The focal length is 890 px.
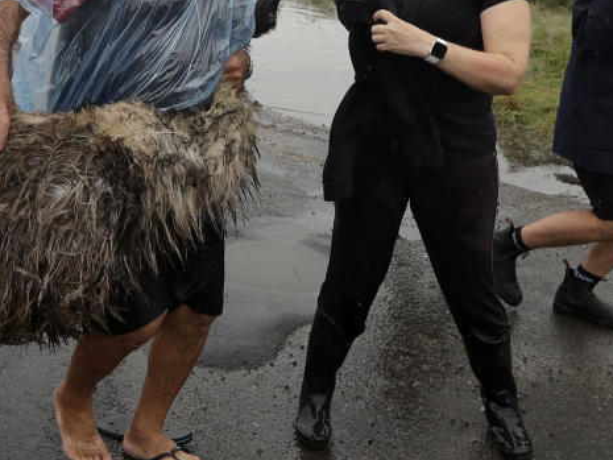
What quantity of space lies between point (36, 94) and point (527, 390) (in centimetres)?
224

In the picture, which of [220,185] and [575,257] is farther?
[575,257]

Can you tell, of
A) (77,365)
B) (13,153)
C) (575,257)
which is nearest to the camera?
(13,153)

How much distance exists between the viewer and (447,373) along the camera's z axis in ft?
12.4

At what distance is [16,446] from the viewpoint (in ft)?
10.00

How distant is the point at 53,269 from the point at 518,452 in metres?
1.78

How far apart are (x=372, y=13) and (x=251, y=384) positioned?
161 centimetres

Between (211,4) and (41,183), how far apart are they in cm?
79

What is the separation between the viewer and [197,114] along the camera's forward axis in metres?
2.61

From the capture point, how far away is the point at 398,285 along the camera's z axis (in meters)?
4.60

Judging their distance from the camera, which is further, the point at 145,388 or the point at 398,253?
the point at 398,253

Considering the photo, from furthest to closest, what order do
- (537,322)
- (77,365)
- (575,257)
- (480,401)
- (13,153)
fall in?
1. (575,257)
2. (537,322)
3. (480,401)
4. (77,365)
5. (13,153)

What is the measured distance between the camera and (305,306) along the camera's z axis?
430cm

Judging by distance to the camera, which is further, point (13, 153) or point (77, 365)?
point (77, 365)

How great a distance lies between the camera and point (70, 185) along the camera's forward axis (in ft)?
7.35

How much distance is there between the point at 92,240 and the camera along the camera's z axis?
2271 millimetres

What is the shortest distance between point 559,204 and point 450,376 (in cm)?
257

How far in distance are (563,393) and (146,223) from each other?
203 cm

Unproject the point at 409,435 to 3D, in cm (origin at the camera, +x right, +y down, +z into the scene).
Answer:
(35, 72, 333)

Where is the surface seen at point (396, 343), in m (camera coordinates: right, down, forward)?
(0.38, 0.48, 4.00)

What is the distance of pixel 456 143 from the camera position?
2.92 metres

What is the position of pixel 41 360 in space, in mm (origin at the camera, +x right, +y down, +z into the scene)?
(-1086, 538, 3618)

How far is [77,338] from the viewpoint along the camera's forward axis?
2.59 m
